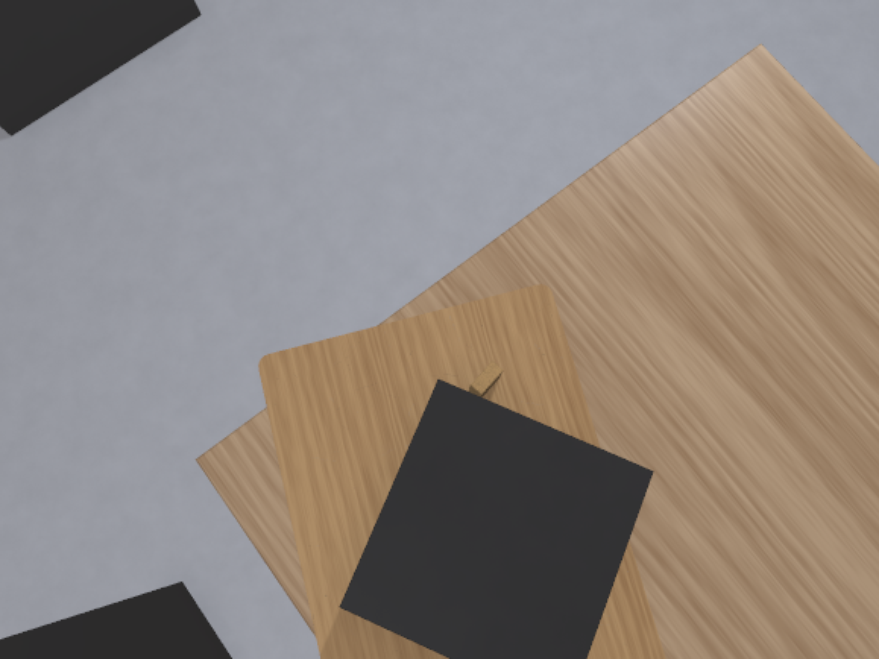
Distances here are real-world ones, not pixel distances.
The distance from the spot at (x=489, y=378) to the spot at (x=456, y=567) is 6.6 inches.
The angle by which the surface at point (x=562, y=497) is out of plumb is 90°.
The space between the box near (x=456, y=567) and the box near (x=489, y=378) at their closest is 0.3 inches.
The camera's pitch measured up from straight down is 12°.
